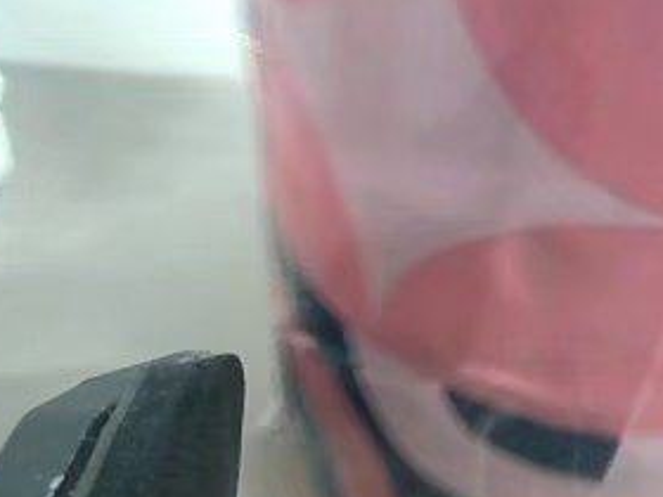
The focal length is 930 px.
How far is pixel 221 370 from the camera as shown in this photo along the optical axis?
0.303 ft

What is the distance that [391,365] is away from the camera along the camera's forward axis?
7.0 cm

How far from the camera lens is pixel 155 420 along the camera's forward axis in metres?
0.077

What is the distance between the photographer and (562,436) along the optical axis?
0.065m

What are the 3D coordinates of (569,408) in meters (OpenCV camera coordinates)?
(0.017, 0.011, 0.063)

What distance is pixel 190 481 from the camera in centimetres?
8.1

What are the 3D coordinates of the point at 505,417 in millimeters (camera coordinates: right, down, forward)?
(12, 12, 65)

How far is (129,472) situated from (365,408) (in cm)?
1.9

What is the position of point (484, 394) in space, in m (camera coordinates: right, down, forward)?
(0.011, 0.010, 0.065)

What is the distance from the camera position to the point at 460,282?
2.42 inches

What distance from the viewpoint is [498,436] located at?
6.7 centimetres

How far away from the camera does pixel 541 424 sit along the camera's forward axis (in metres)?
0.065

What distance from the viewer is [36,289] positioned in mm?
142
